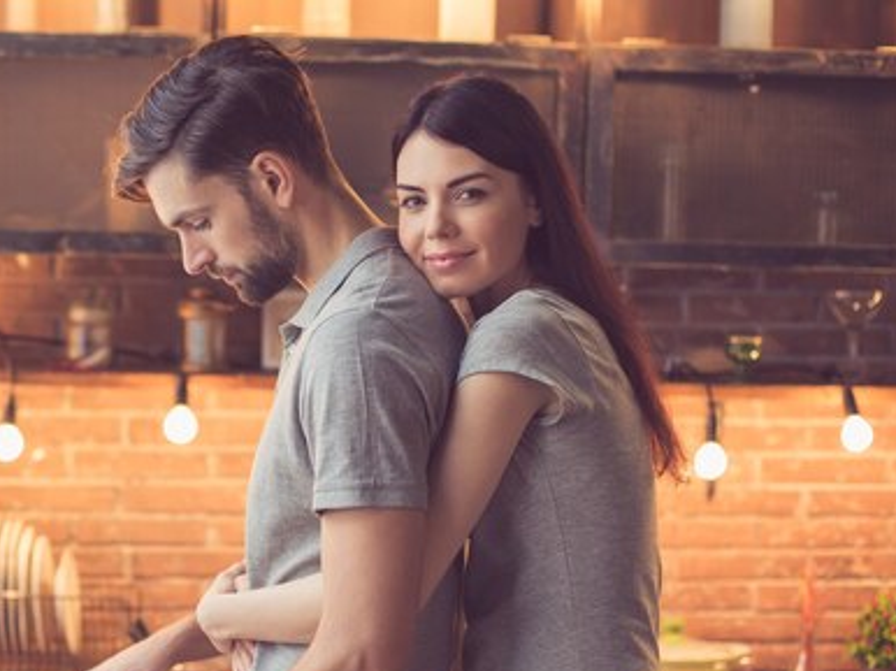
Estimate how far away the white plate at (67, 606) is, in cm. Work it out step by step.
Endpoints: (65, 547), (71, 653)
Real size: about 21.8 cm
Apparent size = sqrt((71 - 65)^2 + (653 - 547)^2) = 106 px
Focal length: about 1800 px
Depth = focal length * real size / apparent size = 1800 * 21.8 / 106 = 370.2 cm
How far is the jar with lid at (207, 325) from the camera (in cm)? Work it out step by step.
Endpoints: (206, 288), (198, 372)
Real size: about 16.9 cm
Apparent size = sqrt((206 - 198)^2 + (372 - 288)^2) = 84 px
Depth = focal length * real size / apparent size = 1800 * 16.9 / 84 = 362.1 cm
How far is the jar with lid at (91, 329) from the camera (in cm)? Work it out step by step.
Endpoints: (88, 290), (88, 369)
Real size: about 16.1 cm
Apparent size = 369 - 290 = 79 px
Depth = focal length * real size / apparent size = 1800 * 16.1 / 79 = 366.8 cm
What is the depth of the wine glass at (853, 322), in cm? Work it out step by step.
Endpoints: (852, 288), (852, 359)
Real size: about 14.3 cm
Apparent size = 359 - 288 = 71 px
Depth = focal length * real size / apparent size = 1800 * 14.3 / 71 = 362.5 cm
